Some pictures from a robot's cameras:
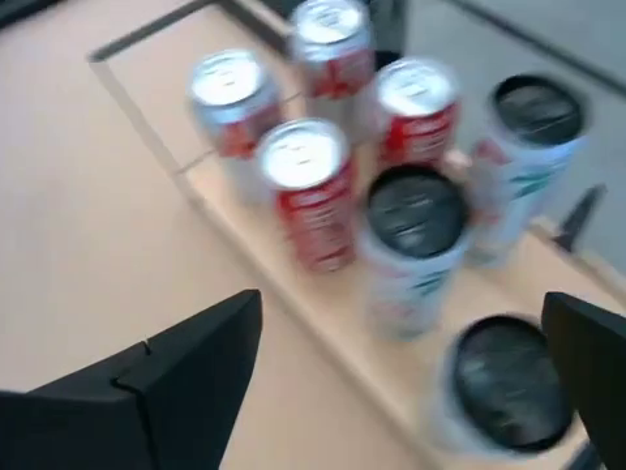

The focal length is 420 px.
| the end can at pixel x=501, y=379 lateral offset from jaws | 0.04 meters to the right |
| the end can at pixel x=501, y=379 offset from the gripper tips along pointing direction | 0.05 meters |
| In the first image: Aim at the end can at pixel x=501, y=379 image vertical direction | down |
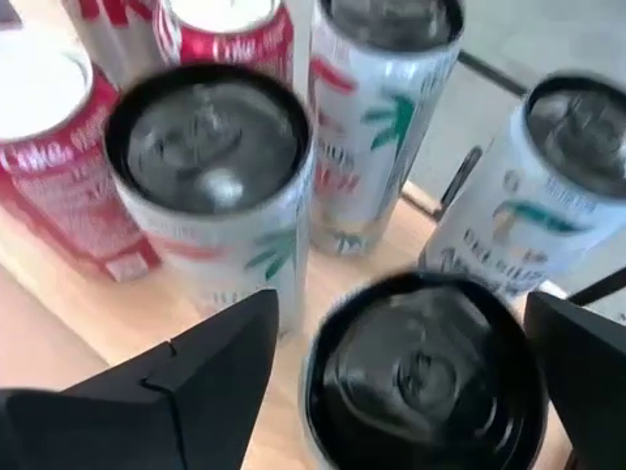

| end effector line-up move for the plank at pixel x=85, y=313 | 0.17 meters to the left; 0.07 meters down |
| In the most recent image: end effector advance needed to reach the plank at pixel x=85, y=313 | 0.11 meters |
